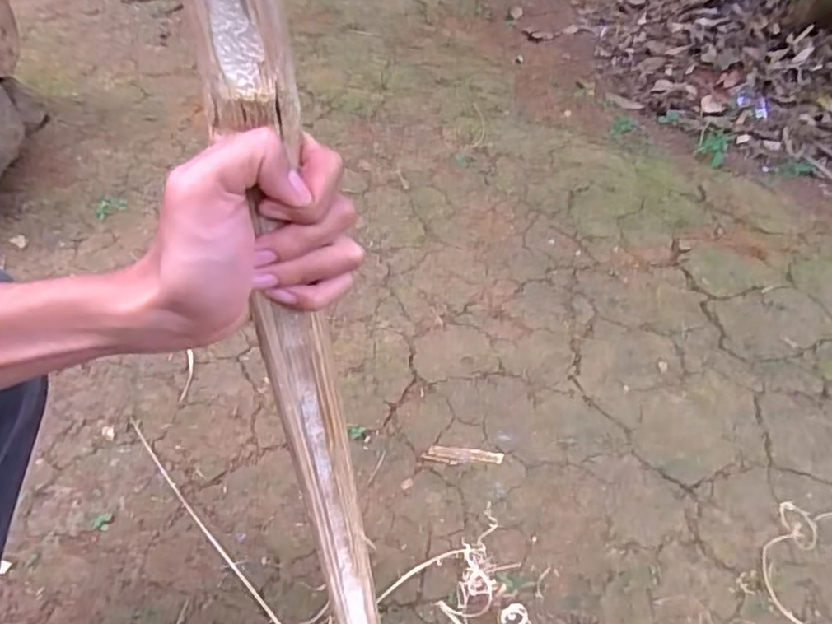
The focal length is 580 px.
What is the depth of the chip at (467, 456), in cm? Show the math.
Edge pixels: (423, 454), (503, 459)
Actual size: about 9.9 cm
Apparent size = sqrt((503 - 423)^2 + (459 - 454)^2) = 80 px
Depth = focal length * actual size / apparent size = 580 * 9.9 / 80 = 71.8 cm
